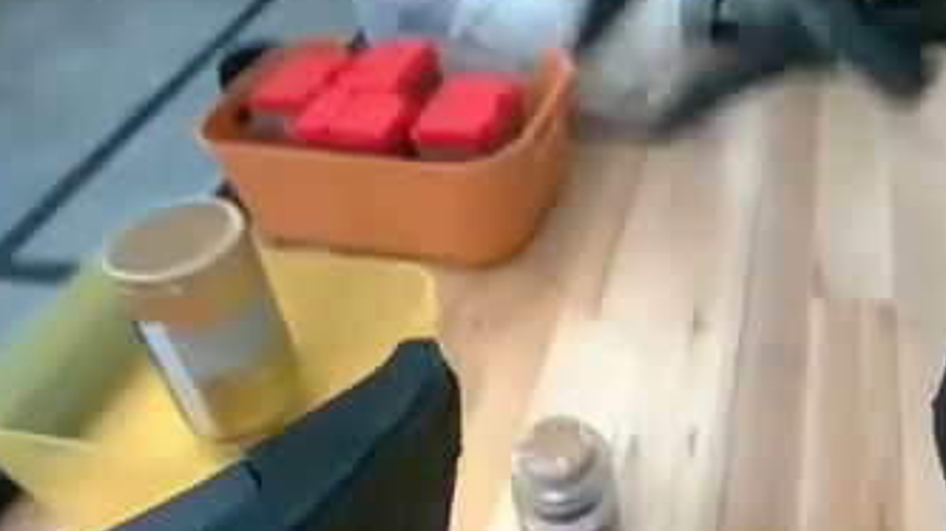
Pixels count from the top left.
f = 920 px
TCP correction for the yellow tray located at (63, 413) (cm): 28.1 left and 18.3 down
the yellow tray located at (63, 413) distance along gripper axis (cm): 29.4
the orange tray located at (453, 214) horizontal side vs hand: left
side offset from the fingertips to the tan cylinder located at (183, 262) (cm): 19.6 left
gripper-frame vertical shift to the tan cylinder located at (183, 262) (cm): 9.3 down
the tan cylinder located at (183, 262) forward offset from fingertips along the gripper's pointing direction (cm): 26.9
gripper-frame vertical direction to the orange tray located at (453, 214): down
